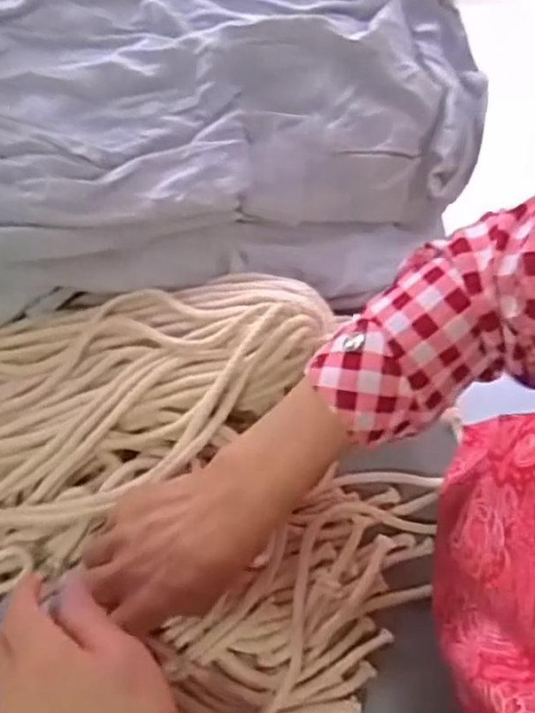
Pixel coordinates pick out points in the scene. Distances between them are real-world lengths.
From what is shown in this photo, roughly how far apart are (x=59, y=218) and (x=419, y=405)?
0.821 ft

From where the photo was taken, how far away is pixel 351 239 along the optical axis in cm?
52.7

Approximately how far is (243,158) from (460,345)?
22.3cm

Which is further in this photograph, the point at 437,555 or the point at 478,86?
the point at 478,86

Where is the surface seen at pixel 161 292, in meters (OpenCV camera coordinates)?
(-0.076, -0.046, 0.456)

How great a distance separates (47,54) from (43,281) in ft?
0.55

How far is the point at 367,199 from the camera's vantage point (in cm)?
52.3

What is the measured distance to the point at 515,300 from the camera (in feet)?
1.03

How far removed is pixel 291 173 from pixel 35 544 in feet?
1.04

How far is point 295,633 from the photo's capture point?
0.43 meters

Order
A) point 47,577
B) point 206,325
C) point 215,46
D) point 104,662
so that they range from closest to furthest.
point 104,662 < point 47,577 < point 206,325 < point 215,46

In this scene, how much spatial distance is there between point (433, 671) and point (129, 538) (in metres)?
0.23

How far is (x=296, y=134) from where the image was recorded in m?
0.49

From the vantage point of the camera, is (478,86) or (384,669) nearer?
(384,669)

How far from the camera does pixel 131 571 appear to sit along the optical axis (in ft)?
1.13

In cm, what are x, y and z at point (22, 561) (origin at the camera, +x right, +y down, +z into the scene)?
(-14.7, 12.2, 38.2)

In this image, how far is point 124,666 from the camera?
0.27 meters

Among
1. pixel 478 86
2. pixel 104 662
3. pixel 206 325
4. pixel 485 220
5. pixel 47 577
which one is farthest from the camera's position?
pixel 478 86

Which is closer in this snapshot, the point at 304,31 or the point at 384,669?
the point at 384,669

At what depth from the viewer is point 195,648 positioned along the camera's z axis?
16.11 inches

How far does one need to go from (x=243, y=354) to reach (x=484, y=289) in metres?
0.15

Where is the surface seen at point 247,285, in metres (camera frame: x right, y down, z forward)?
(-0.015, -0.050, 0.458)

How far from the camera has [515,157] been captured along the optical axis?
6.445 ft
